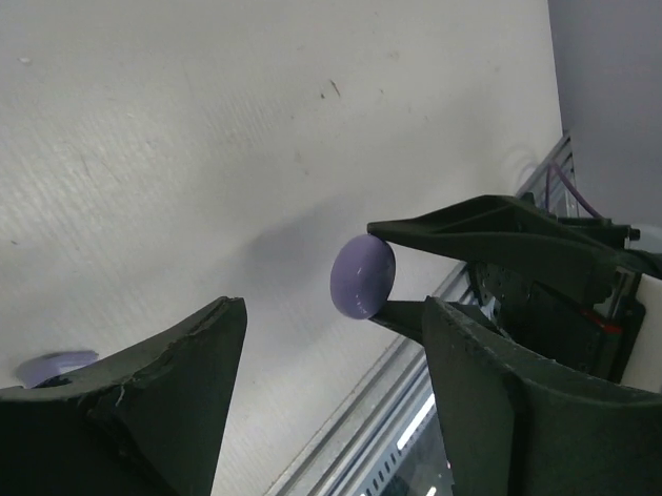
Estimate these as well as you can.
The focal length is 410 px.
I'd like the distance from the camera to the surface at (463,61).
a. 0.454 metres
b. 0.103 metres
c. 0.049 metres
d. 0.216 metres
a.
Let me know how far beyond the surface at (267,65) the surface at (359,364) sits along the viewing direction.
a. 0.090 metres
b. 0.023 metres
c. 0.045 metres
a.
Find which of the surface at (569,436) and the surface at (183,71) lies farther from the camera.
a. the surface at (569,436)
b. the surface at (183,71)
b.
